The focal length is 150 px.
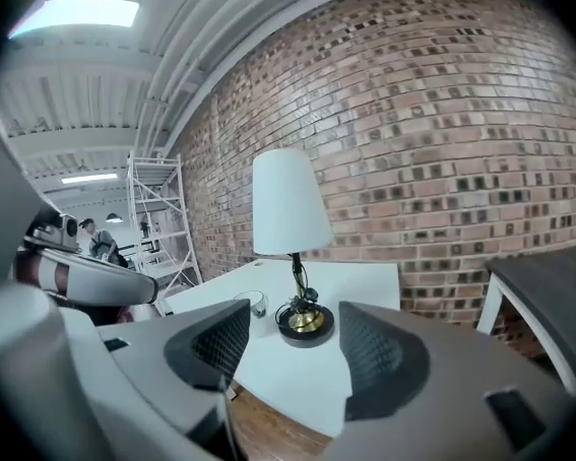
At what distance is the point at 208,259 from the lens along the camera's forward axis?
1.571 meters

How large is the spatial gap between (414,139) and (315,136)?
16.95 inches

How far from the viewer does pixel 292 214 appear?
0.772ft

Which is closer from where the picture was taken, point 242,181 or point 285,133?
point 285,133

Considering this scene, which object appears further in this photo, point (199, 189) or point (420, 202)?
point (199, 189)

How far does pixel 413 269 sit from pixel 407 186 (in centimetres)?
33.5

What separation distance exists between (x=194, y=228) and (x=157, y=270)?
0.826 meters

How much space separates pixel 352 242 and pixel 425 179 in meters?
0.393

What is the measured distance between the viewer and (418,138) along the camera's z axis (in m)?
0.409

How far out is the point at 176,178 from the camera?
1875 millimetres

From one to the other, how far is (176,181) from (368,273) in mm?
2508

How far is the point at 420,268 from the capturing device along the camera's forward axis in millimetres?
488

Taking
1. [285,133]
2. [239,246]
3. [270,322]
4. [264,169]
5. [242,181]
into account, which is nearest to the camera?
[264,169]

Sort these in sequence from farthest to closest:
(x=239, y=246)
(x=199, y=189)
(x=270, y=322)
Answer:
(x=199, y=189), (x=239, y=246), (x=270, y=322)

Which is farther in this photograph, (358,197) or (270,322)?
(358,197)

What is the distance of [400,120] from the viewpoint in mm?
428

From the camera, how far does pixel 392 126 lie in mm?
453

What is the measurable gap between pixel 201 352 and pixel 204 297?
0.630m

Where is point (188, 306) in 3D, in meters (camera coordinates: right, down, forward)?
(-0.382, 0.290, 0.497)

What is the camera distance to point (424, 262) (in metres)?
0.477

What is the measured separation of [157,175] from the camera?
171.5cm

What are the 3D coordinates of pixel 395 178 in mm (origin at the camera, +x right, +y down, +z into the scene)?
(413, -201, 494)

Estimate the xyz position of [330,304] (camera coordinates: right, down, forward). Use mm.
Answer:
(124, 217, 414)
